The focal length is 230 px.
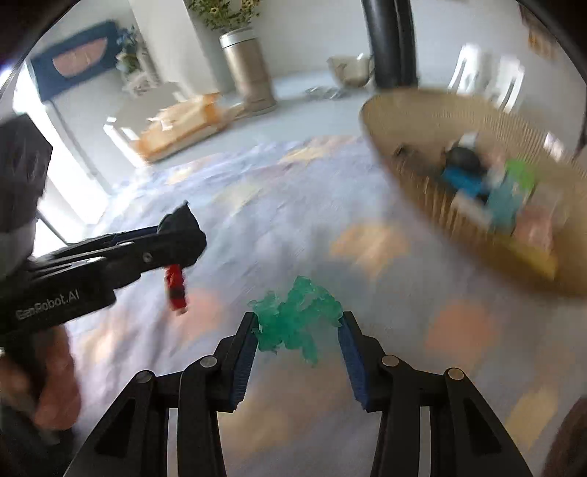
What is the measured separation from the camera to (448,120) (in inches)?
6.96

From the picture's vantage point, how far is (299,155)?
241mm

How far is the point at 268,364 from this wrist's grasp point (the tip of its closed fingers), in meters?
0.03

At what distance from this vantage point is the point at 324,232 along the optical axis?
0.560ft

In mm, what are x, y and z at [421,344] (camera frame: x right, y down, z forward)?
(73, 48, 110)

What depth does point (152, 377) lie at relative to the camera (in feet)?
0.20

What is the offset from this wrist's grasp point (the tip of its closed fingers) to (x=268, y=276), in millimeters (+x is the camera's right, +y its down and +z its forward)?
(-20, -25, 30)

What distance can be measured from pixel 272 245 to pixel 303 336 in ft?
0.28

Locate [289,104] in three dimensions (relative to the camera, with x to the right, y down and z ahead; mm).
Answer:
(-13, -317, 380)

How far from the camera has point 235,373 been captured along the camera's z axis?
0.233ft

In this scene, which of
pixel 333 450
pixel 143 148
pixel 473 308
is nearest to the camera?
pixel 333 450

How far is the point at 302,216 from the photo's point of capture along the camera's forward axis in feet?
0.60

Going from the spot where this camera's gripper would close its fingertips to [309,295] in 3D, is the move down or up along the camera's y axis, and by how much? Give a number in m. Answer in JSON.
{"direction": "up", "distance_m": 0.019}

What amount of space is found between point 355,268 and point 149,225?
0.801 ft

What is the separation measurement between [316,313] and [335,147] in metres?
0.21

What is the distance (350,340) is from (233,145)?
32.5cm

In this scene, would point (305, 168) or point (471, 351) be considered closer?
point (471, 351)

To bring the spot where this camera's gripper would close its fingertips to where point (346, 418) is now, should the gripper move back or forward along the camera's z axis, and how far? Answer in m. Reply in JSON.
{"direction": "back", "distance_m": 0.032}

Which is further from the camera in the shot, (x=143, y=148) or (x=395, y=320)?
(x=143, y=148)

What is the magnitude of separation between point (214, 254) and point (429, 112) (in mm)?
266

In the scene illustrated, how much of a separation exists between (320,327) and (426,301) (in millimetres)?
69

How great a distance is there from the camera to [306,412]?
104 mm

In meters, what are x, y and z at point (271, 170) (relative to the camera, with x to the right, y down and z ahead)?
(-0.027, -0.099, 0.234)

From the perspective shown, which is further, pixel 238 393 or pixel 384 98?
pixel 384 98

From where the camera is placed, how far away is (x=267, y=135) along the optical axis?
29.9 centimetres

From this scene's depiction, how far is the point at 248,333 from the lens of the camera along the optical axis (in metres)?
0.10

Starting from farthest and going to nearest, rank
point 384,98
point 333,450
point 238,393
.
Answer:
point 384,98 > point 333,450 > point 238,393
